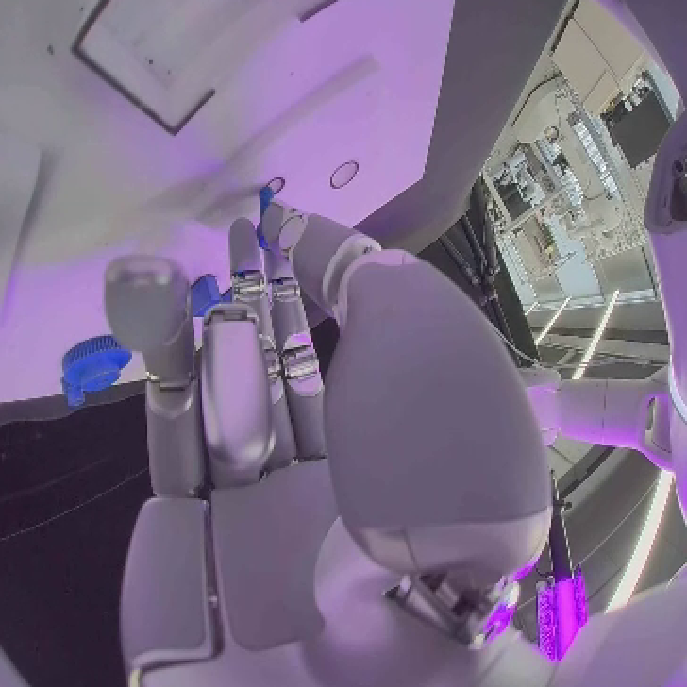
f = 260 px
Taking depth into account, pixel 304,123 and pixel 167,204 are 2.9 inches apart.
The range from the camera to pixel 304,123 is 4.0 inches.
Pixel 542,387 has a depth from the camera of 14.6 inches.
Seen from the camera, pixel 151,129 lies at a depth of 2.5 inches.
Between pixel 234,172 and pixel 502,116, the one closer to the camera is pixel 234,172.
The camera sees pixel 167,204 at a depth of 3.8 inches.
